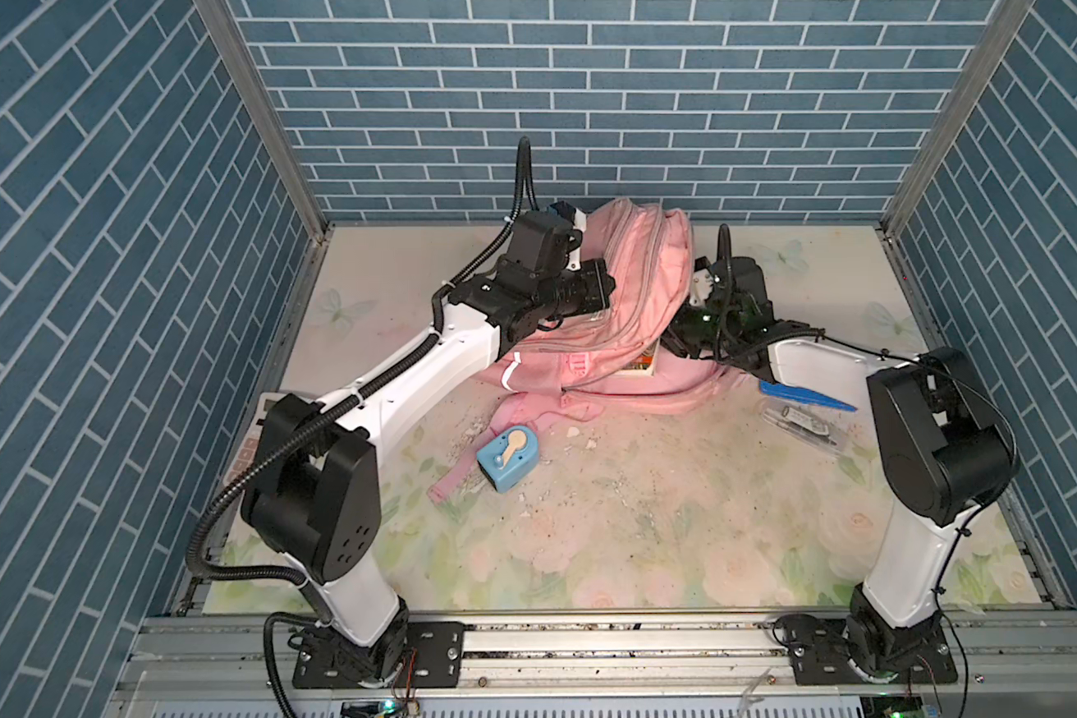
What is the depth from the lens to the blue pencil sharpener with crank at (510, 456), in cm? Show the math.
Edge pixels: (484, 475), (536, 436)
Real size ≈ 8.8 cm
Apparent size = √((536 - 484)² + (475 - 436)²) = 65 px
Focal length ≈ 600 px
Depth = focal length · real size / apparent size = 600 · 8.8 / 65 = 81.2 cm
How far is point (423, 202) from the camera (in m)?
1.235
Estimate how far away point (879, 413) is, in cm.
53.7
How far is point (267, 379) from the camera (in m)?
1.063
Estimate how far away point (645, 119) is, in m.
1.081
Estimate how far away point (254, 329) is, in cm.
104.8
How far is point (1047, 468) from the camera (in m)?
0.871
